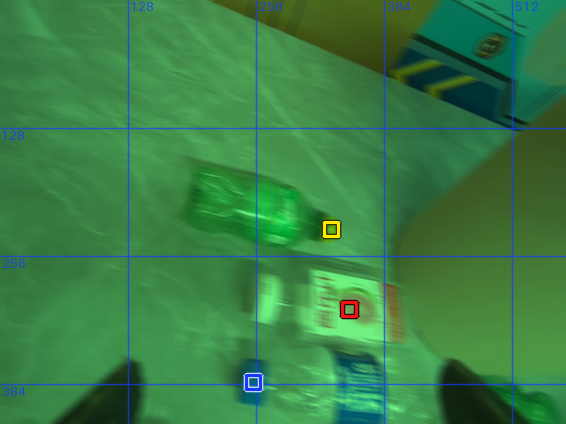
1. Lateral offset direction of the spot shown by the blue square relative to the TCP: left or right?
left
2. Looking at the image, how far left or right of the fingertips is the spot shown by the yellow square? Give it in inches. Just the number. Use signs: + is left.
-1.8
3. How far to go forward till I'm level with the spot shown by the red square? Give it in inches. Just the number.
5.8
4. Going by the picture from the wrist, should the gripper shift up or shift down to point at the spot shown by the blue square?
down
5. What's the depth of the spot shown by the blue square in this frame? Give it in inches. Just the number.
9.2
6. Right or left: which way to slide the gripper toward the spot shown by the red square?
right
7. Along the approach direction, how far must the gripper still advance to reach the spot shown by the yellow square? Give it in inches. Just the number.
9.0
